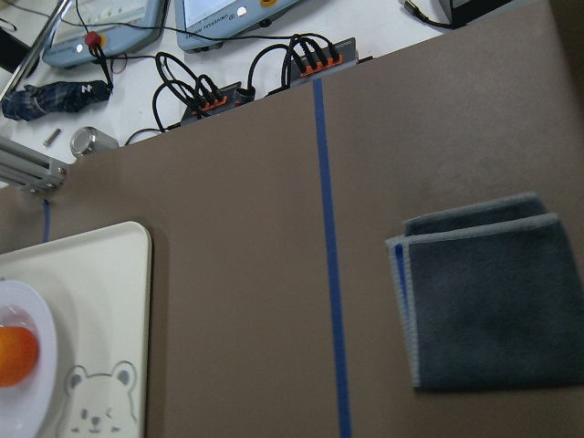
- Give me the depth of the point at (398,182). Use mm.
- 377 mm
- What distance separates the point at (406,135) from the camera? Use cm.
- 39 cm
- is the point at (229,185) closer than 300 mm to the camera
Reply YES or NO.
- NO
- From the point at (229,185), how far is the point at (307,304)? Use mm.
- 159 mm
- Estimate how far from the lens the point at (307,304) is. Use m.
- 0.38 m
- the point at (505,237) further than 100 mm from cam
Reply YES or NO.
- YES
